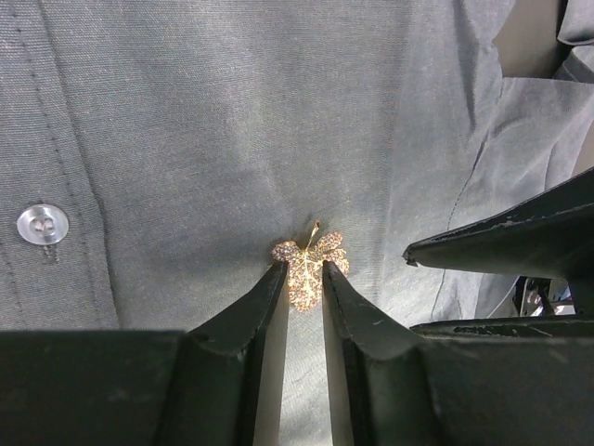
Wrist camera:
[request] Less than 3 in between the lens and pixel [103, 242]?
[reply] No
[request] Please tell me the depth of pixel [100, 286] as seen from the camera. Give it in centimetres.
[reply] 10.9 cm
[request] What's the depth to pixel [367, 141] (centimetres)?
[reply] 15.8 cm
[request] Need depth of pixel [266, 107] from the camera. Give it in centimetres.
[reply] 12.4 cm
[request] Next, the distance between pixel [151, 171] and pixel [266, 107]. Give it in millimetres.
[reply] 44 mm
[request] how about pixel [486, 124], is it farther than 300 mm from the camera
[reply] No
